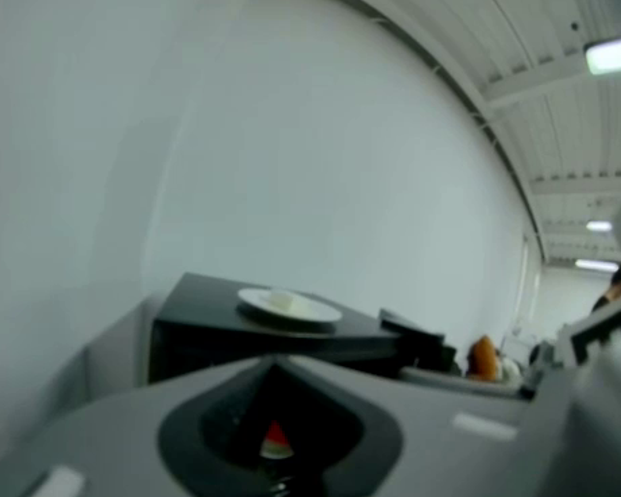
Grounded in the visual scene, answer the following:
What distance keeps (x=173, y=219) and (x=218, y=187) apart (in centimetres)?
15.3

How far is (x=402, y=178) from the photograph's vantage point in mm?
895

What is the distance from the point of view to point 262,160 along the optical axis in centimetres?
58.5

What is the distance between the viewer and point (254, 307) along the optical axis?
0.791 ft

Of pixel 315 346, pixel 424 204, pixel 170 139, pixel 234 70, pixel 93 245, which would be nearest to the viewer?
pixel 315 346

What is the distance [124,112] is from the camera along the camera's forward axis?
0.331m

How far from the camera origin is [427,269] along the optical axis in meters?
0.980

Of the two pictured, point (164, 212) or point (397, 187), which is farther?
point (397, 187)

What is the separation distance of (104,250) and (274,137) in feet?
1.951

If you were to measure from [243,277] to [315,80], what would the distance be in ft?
2.598

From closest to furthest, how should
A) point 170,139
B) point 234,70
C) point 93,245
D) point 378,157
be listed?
point 93,245, point 170,139, point 234,70, point 378,157

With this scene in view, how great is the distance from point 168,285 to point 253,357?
43.3cm

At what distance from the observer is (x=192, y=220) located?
1.587 feet

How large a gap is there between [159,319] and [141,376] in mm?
547

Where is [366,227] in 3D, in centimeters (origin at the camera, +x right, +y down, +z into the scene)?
(21.2, -7.9, 77.6)

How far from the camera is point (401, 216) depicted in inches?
34.68

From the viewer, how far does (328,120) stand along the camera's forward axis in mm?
708

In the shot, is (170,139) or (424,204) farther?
(424,204)

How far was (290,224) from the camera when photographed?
62.7 cm

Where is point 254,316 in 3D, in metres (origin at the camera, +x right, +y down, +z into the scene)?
(-0.062, 0.078, 0.216)

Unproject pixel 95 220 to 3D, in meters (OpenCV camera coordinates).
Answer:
(-0.517, -0.077, 0.328)

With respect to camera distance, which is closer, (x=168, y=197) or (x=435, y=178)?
(x=168, y=197)

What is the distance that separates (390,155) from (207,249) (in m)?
0.840
